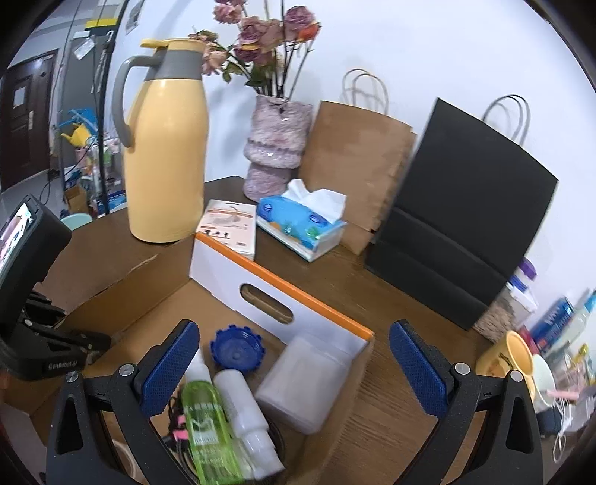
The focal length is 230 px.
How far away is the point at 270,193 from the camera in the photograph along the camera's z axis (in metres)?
0.492

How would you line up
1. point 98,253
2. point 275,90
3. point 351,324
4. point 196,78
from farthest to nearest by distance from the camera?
point 275,90, point 98,253, point 196,78, point 351,324

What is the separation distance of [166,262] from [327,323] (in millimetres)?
179

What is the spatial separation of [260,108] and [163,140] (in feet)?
0.756

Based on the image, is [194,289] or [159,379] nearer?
[159,379]

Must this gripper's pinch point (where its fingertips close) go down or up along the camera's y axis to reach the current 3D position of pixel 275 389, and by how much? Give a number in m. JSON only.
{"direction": "down", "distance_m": 0.073}

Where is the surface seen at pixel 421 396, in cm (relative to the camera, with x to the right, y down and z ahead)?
(4.9, 5.5, 6.5)

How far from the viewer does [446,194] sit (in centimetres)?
28.6

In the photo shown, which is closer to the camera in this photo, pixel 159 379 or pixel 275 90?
pixel 159 379

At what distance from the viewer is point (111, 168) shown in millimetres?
1263

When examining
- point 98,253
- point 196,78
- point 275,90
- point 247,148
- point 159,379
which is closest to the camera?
point 159,379

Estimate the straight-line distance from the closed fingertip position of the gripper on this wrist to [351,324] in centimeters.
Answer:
9.2

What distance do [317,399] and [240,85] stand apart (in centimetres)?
73.4

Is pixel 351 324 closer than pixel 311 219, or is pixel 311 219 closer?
pixel 351 324

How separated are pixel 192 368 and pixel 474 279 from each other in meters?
0.414

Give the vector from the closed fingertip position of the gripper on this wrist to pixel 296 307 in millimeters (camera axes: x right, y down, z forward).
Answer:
(1, 16, 91)

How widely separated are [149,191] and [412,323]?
439 millimetres

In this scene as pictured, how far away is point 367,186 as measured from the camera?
388 mm

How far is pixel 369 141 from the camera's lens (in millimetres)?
365

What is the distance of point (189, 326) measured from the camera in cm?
9.5

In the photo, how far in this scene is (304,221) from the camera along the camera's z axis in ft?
1.195

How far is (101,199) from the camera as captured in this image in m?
0.607

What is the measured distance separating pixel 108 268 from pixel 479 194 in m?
0.557

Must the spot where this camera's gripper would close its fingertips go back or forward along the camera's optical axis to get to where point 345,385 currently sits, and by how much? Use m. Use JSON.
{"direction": "forward", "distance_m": 0.043}

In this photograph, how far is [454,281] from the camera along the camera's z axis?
31.8cm

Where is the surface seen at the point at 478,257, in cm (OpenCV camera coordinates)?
(29.8, 0.6, 28.2)

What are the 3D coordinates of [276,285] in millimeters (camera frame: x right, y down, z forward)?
(-18, 32, 224)
